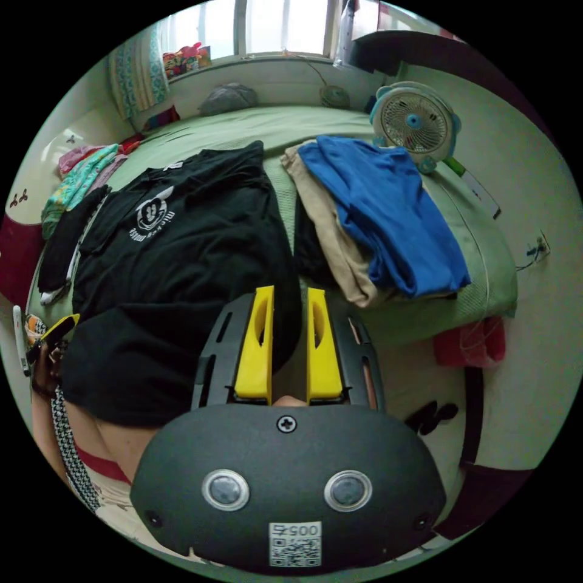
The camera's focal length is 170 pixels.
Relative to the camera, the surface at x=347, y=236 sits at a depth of 181 millimeters.
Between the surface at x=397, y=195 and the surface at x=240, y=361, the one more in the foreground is the surface at x=240, y=361.
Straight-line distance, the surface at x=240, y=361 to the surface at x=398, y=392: 913 millimeters.
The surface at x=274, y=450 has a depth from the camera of 39 millimeters.
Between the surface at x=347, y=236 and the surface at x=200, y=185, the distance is 358 millimeters.
